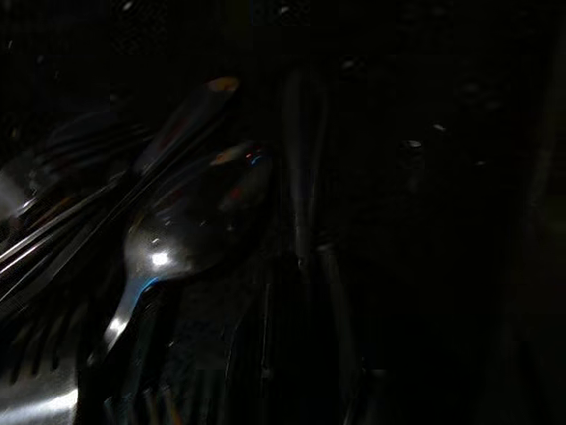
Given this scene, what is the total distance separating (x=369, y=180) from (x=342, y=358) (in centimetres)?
5.6

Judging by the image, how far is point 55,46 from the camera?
0.544ft

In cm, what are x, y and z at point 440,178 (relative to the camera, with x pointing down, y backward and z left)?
(-1.0, -10.6, -4.6)

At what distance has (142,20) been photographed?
159 millimetres

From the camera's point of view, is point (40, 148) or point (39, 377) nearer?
point (39, 377)

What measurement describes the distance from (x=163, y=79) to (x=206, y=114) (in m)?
0.035

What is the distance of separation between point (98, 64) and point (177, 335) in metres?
0.125

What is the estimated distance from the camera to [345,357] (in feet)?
0.229

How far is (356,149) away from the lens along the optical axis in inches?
4.41

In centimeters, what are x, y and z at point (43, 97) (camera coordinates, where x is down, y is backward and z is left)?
(-5.1, -15.8, 10.6)

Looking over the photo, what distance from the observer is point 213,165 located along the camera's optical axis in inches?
4.23

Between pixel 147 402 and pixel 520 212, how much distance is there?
108 millimetres

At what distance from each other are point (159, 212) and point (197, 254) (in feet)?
0.055

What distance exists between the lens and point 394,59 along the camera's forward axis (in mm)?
121

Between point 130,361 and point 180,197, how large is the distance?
45 millimetres

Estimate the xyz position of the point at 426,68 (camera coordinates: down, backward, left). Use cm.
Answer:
(-4.8, -11.9, -4.8)

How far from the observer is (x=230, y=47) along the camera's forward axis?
0.138 meters

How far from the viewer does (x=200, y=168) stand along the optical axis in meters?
0.108

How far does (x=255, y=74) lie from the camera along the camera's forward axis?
0.429 ft
